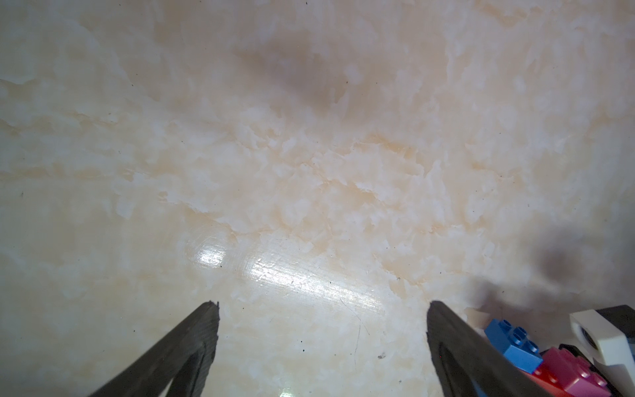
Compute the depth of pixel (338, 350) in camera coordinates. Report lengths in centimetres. Depth: 23.8 cm.
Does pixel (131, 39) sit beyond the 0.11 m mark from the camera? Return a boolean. True
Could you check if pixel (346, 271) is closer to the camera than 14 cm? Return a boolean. False
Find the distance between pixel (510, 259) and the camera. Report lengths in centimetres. The depth is 25.5 cm.
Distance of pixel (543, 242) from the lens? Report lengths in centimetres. It's 25.9 cm away.
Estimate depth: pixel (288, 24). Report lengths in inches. Pixel (288, 24) sits about 7.0 in away.
